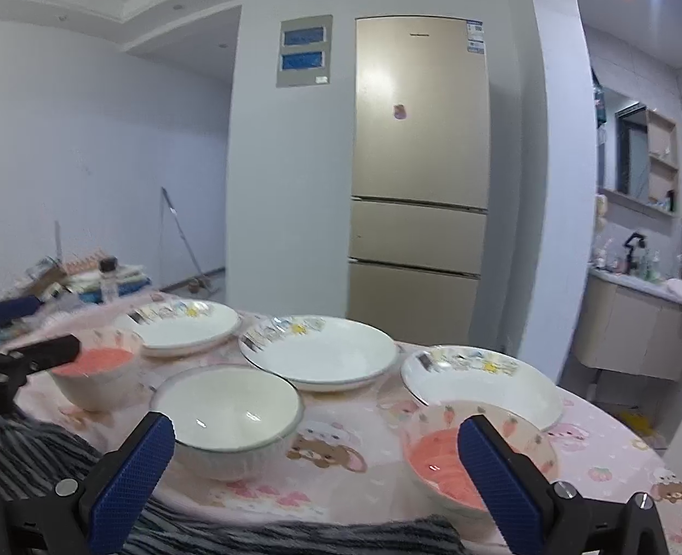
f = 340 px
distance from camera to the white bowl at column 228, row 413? about 263 millimetres
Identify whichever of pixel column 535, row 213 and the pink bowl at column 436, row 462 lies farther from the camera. pixel column 535, row 213
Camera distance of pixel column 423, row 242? about 1243 millimetres
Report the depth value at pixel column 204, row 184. about 3351 millimetres
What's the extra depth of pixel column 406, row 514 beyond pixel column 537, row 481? about 135 millimetres
